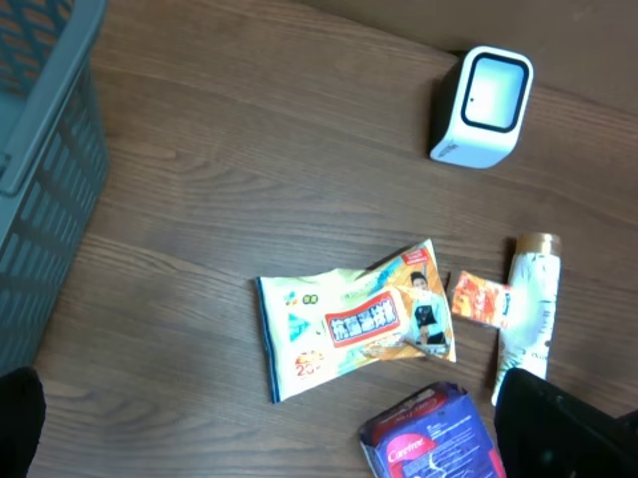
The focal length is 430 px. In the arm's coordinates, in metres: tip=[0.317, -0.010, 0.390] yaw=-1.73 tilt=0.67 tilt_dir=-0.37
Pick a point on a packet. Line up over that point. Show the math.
Packet: pixel (350, 318)
Spot straight below the gripper: (200, 338)
Error right in the image ~ 0.161 m
Error up in the image ~ 0.026 m
Image right, in the arm's axes = (cos(yaw), sin(yaw)) = (cos(-1.73), sin(-1.73)) = (-0.159, -0.987)
Image up, in the arm's axes = (-sin(yaw), cos(yaw)) = (0.987, -0.159)
Move = error right * image right + error up * image up = 0.161 * (-0.159, -0.987) + 0.026 * (0.987, -0.159) = (0.000, -0.163) m
New position = tip + move = (0.317, -0.010) + (0.000, -0.163) = (0.317, -0.173) m
Distance to move = sqrt(0.000**2 + (-0.163)**2) = 0.163 m
Already lined up (within 0.02 m)? 0.163 >= 0.02, so no
